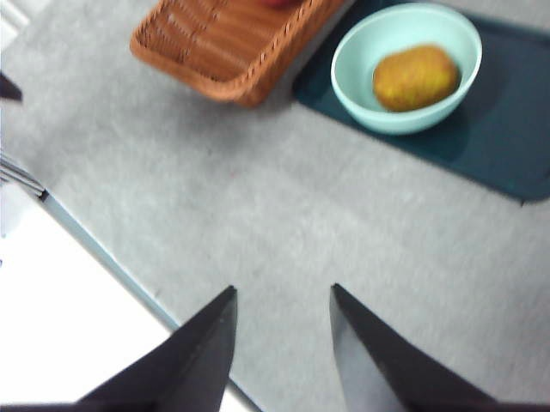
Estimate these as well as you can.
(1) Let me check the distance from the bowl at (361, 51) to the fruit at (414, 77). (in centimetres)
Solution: 6.7 cm.
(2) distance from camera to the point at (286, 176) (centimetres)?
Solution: 38.7 cm.
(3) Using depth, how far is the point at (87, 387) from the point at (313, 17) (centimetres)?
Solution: 42.1 cm.
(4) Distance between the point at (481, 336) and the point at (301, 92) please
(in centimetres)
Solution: 28.5 cm.
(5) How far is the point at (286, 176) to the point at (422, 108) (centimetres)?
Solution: 13.9 cm.
